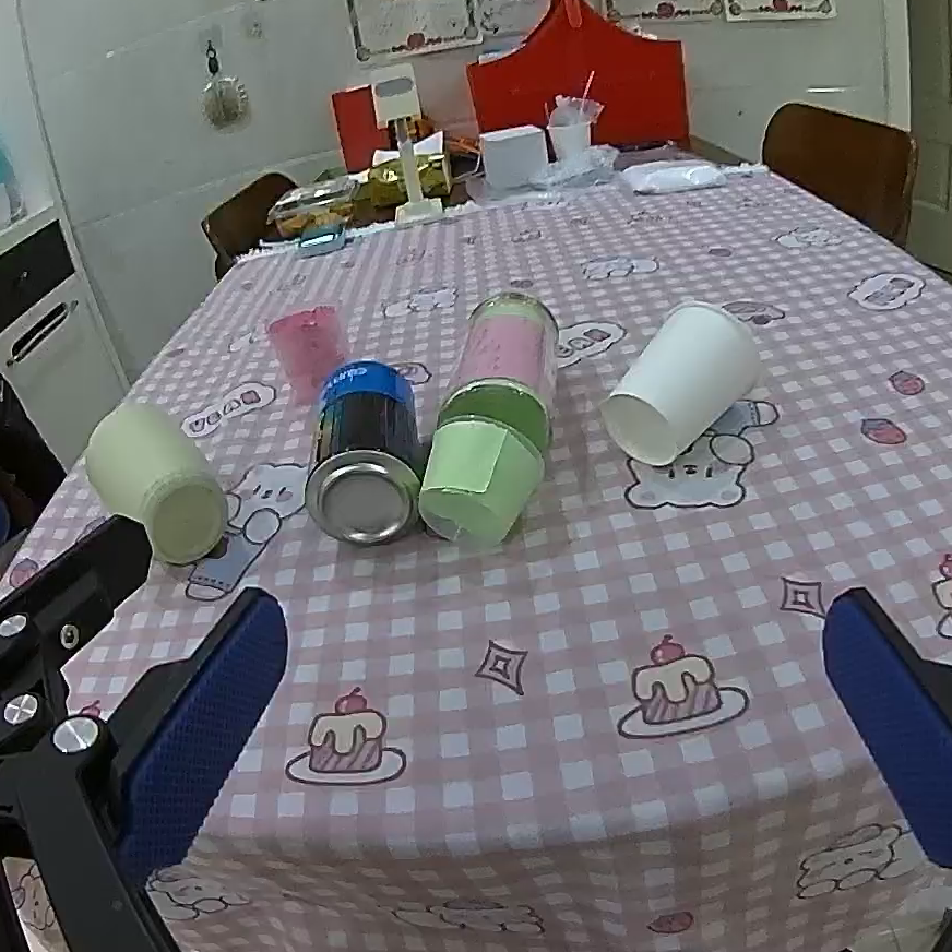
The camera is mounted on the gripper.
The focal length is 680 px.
- If the white cup at (697, 368) tows the pink cup at (309, 338) behind it, which way is the pair heading in the image, right or left?
- right
- Would pushing the white cup at (697, 368) to the right, as seen from the camera, move it toward the pink cup at (309, 338)?
- no
